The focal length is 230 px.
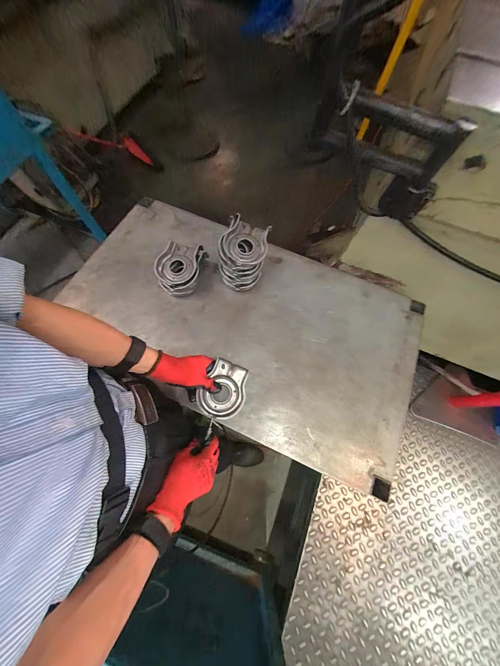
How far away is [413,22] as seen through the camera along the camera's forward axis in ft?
2.89

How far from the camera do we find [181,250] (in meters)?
0.61

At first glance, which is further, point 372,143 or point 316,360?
point 316,360

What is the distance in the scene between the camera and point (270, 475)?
111.6 centimetres

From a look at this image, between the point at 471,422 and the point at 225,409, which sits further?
the point at 471,422

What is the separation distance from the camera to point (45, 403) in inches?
11.41

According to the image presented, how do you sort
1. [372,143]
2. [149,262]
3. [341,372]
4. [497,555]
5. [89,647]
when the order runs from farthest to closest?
1. [497,555]
2. [149,262]
3. [341,372]
4. [372,143]
5. [89,647]

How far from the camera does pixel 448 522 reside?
2.743 ft

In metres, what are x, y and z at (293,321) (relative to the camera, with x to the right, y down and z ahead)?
(0.115, -0.030, 0.596)

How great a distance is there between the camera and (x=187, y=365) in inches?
17.27

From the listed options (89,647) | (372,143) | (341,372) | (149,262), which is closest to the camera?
(89,647)

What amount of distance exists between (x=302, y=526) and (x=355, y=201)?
125.2cm

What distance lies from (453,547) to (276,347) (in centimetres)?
100.6

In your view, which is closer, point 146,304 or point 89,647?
point 89,647

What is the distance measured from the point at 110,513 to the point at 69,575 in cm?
6.5

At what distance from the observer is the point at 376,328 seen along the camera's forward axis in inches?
23.21

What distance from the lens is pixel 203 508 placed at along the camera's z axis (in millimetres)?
1035

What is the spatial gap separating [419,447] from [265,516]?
0.74m

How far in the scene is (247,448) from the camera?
1.11m

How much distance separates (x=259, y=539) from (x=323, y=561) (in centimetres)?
35.1

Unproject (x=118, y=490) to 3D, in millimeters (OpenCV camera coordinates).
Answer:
(-171, 204, 295)

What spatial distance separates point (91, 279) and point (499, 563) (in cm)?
161.6

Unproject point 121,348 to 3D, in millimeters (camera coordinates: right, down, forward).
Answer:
(-201, 23, 353)
